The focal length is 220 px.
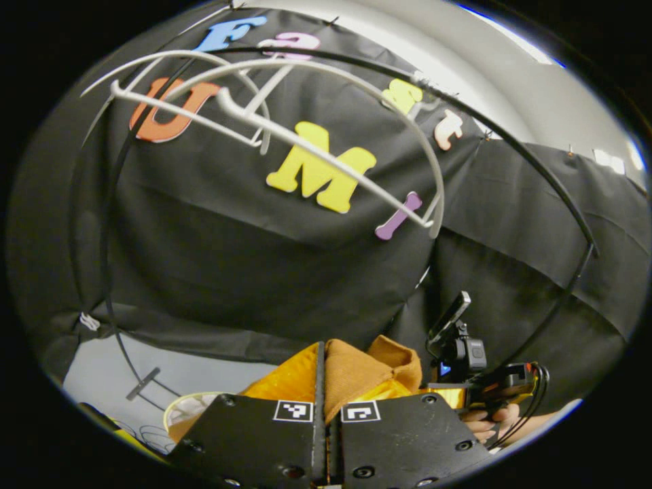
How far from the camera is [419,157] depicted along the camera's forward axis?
75.2cm

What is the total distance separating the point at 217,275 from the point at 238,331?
31.3 centimetres

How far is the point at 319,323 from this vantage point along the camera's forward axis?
0.869 m

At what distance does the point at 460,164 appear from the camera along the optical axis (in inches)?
30.24

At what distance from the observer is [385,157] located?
0.749 metres

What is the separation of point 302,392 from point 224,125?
2.440 ft

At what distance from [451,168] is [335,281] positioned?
0.740 meters

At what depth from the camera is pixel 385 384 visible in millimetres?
76

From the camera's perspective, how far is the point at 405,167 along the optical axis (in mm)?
768

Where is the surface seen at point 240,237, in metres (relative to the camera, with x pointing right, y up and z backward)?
(-0.272, 0.027, -0.655)

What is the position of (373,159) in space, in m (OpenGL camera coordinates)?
(0.174, 0.357, -0.730)

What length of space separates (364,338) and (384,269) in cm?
42.2

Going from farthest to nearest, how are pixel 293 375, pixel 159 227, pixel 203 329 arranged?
pixel 203 329
pixel 159 227
pixel 293 375

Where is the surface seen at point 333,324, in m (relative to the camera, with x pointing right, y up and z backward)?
(0.033, -0.396, -0.890)

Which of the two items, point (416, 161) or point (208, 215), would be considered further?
point (416, 161)

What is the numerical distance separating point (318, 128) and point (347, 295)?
2.388 ft

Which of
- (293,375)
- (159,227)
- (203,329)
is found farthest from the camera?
(203,329)

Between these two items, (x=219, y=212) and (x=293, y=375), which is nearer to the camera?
(x=293, y=375)

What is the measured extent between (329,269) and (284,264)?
0.172 meters

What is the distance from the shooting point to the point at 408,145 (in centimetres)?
73.8

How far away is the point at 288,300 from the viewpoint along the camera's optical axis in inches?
31.22

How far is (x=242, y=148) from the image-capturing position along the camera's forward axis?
22.57 inches

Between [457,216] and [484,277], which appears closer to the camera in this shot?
[484,277]
